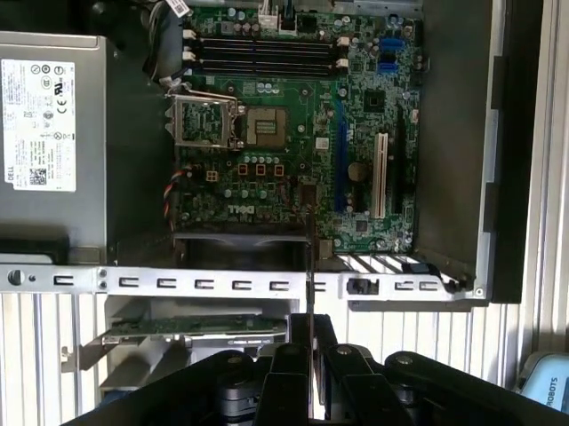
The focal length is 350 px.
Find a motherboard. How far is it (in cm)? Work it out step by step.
Location: (295, 114)
Edge pixels: (174, 123), (417, 137)
Apparent span = sqrt((417 - 174)^2 + (137 - 123)^2) = 243 px
True span: about 24.3 cm
Distance from the camera = focal length * true span / apparent span = 350 * 24.3 / 243 = 35.0 cm
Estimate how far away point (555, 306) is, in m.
0.39
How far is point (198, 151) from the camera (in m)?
0.35
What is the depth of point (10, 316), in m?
0.36
